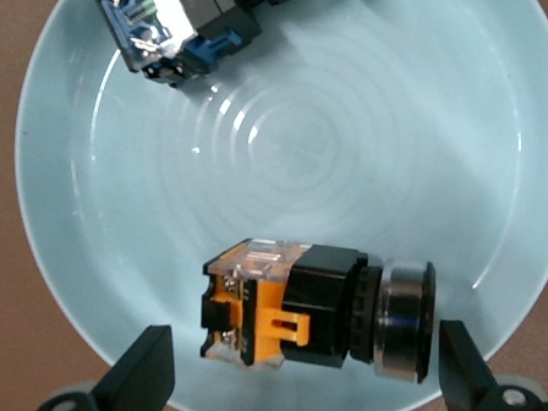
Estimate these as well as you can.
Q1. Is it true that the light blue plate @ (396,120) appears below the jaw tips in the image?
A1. No.

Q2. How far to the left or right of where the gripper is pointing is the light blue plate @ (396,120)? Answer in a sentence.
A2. The left/right gap between the gripper fingers and the light blue plate @ (396,120) measures 1.2 in right.

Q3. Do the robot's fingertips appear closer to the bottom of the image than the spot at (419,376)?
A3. No.

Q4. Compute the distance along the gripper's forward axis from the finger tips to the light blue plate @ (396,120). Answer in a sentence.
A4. The remaining forward travel before the fingers are even with the light blue plate @ (396,120) is 0.3 in.

